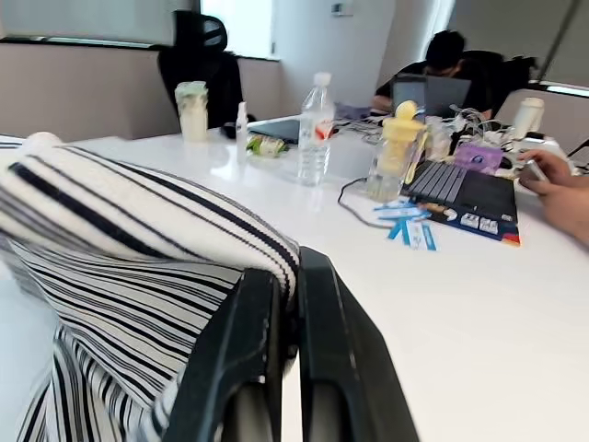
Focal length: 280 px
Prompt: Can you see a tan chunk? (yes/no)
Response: no

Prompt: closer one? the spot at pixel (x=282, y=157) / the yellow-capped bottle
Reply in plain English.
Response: Pretty sure it's the yellow-capped bottle.

